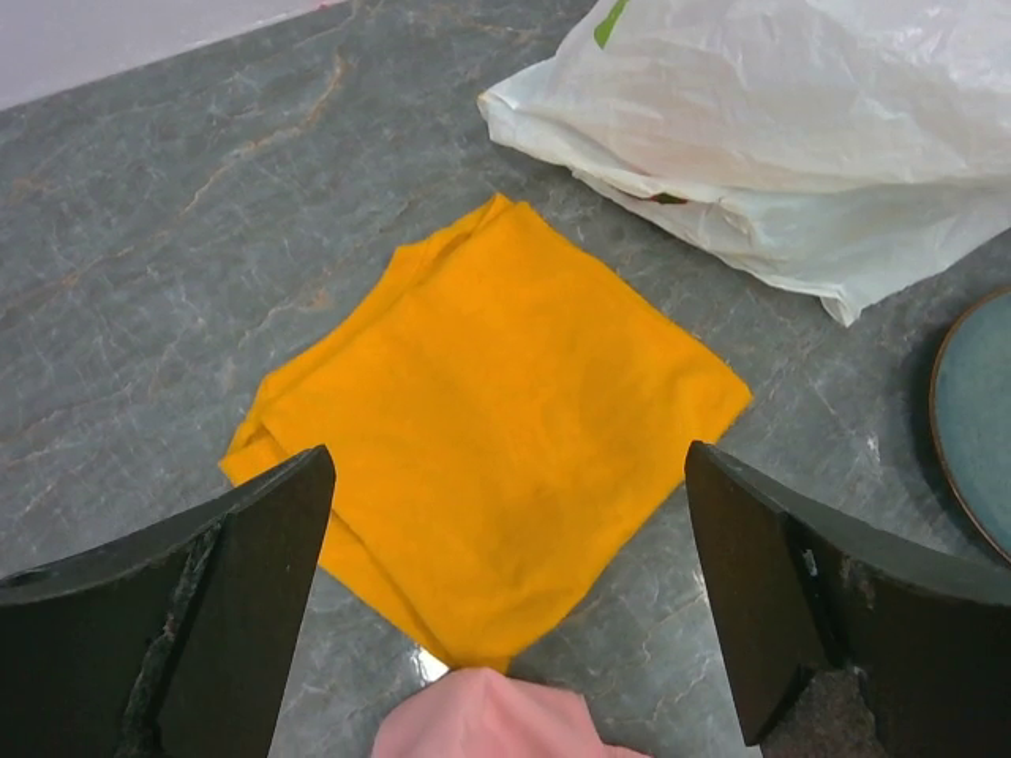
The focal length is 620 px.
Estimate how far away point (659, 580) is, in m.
0.363
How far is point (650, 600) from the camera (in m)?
0.359
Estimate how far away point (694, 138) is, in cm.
35.0
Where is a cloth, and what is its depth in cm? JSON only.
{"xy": [507, 409], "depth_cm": 38.4}
